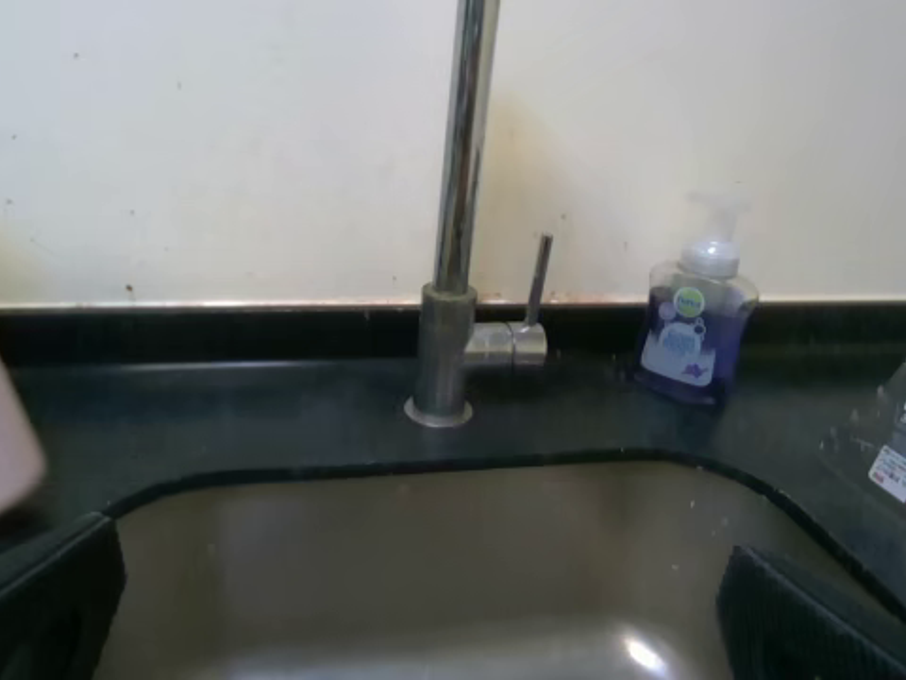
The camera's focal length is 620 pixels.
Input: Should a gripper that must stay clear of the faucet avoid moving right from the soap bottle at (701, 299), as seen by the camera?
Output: no
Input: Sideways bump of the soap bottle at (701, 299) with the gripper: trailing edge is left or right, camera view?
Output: left
